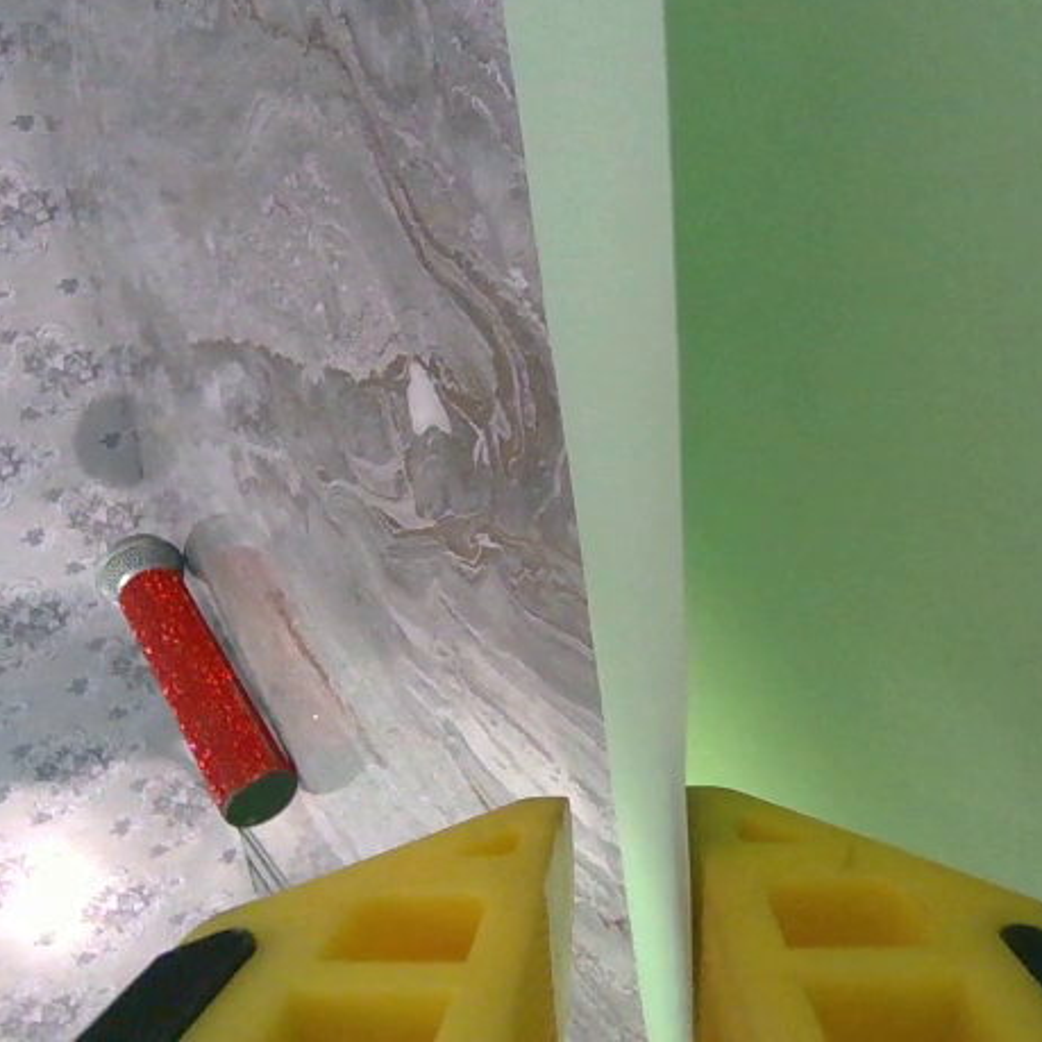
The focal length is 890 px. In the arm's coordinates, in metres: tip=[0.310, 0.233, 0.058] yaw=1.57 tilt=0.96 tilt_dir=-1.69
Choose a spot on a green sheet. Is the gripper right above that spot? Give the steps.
Green sheet: pixel (916, 135)
Going straight down, the gripper lands at: (867, 712)
Error right in the picture ≈ 0.002 m
Error up in the picture ≈ 0.069 m
Picture right, in the arm's axes = (cos(yaw), sin(yaw)) = (cos(1.57), sin(1.57)) = (0.001, 1.000)
Picture up, in the arm's axes = (-sin(yaw), cos(yaw)) = (-1.000, 0.001)
Move = error right × picture right + error up × picture up = 0.002 × (0.001, 1.000) + 0.069 × (-1.000, 0.001) = (-0.069, 0.002) m
Target = tip + move = (0.310, 0.233) + (-0.069, 0.002) = (0.241, 0.235) m
Length of the move = √((-0.069)² + 0.002²) = 0.069 m
Lined up (within 0.02 m)? 0.069 ≥ 0.02, so no
